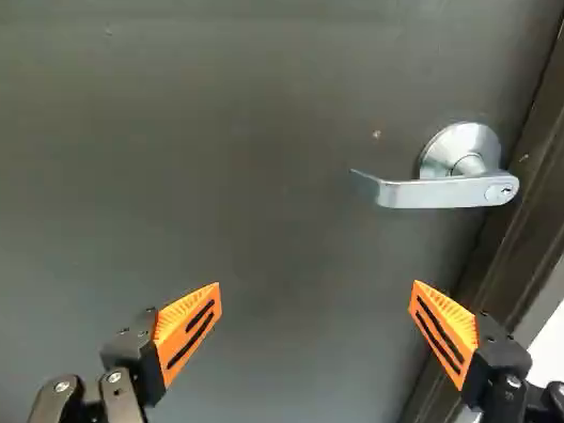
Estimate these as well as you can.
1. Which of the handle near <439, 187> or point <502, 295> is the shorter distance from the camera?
handle near <439, 187>
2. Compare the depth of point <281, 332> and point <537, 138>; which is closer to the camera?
point <537, 138>
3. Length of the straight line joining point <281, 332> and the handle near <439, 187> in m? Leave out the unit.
0.298
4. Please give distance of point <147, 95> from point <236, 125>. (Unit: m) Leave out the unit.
0.077
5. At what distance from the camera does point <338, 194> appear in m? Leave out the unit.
0.278
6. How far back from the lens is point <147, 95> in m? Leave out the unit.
0.241
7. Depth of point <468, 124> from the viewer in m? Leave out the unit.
0.237
